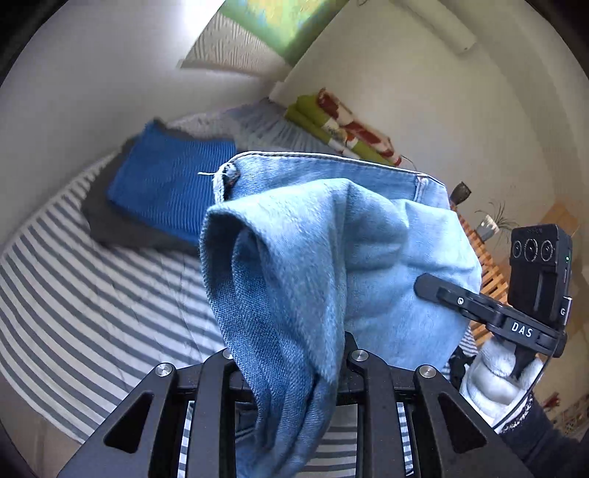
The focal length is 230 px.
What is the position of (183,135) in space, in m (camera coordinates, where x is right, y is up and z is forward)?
(-0.219, 0.217, 0.366)

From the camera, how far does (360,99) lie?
151.2 cm

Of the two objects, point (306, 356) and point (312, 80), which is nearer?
point (306, 356)

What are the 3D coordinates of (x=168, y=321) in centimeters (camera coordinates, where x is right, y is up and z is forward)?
(-15.9, -9.0, 24.2)

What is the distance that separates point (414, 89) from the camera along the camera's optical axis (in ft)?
4.384

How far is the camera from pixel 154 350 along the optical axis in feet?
0.687

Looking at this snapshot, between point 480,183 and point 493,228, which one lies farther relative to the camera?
point 480,183

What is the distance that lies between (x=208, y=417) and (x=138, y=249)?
307 mm

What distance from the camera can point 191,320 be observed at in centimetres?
26.3

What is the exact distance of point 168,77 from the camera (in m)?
0.394

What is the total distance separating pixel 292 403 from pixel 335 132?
1550 mm

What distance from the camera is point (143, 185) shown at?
28.5cm

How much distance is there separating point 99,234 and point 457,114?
7.438 feet

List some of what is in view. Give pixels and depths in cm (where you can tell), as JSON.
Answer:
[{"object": "folded blue knit garment", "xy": [165, 187], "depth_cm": 30.6}, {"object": "striped bedspread", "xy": [92, 294]}]

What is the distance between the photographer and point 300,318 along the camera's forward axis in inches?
2.65

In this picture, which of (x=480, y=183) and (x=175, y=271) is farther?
(x=480, y=183)

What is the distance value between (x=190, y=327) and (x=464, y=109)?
226.3 centimetres

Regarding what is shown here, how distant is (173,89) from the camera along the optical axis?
454 mm
